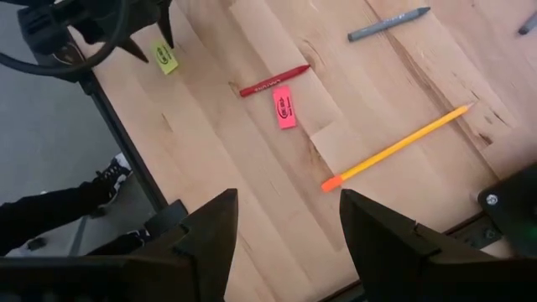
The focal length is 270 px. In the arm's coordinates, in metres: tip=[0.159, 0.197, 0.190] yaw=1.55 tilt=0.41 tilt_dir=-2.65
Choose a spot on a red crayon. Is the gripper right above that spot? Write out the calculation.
Red crayon: at (299, 70)
Going straight down, the gripper lands at: (313, 168)
Gap right in the image ≈ -0.017 m
Gap up in the image ≈ 0.113 m
Image right, in the arm's axes = (cos(yaw), sin(yaw)) = (cos(1.55), sin(1.55)) = (0.021, 1.000)
Image up, in the arm's axes = (-sin(yaw), cos(yaw)) = (-1.000, 0.021)
Move = gap right · image right + gap up · image up = -0.017 · (0.021, 1.000) + 0.113 · (-1.000, 0.021) = (-0.113, -0.015) m
New position = tip + move = (0.159, 0.197) + (-0.113, -0.015) = (0.046, 0.182) m
Length of the move = √((-0.113)² + (-0.015)²) = 0.114 m
Lined up (within 0.02 m)? 0.114 ≥ 0.02, so no
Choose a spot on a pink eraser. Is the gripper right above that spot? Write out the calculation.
Pink eraser: at (282, 91)
Going straight down, the gripper lands at: (313, 168)
Gap right in the image ≈ -0.036 m
Gap up in the image ≈ 0.088 m
Image right, in the arm's axes = (cos(yaw), sin(yaw)) = (cos(1.55), sin(1.55)) = (0.021, 1.000)
Image up, in the arm's axes = (-sin(yaw), cos(yaw)) = (-1.000, 0.021)
Move = gap right · image right + gap up · image up = -0.036 · (0.021, 1.000) + 0.088 · (-1.000, 0.021) = (-0.089, -0.034) m
New position = tip + move = (0.159, 0.197) + (-0.089, -0.034) = (0.070, 0.163) m
Length of the move = √((-0.089)² + (-0.034)²) = 0.095 m
Lined up (within 0.02 m)? 0.095 ≥ 0.02, so no
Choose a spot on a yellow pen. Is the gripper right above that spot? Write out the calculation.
Yellow pen: at (334, 183)
Going straight down, the gripper lands at: (313, 168)
Gap right in the image ≈ 0.023 m
Gap up in the image ≈ -0.016 m
Image right, in the arm's axes = (cos(yaw), sin(yaw)) = (cos(1.55), sin(1.55)) = (0.021, 1.000)
Image up, in the arm's axes = (-sin(yaw), cos(yaw)) = (-1.000, 0.021)
Move = gap right · image right + gap up · image up = 0.023 · (0.021, 1.000) + (-0.016) · (-1.000, 0.021) = (0.016, 0.023) m
New position = tip + move = (0.159, 0.197) + (0.016, 0.023) = (0.175, 0.220) m
Length of the move = √(0.016² + 0.023²) = 0.028 m
Lined up (within 0.02 m)? 0.028 ≥ 0.02, so no
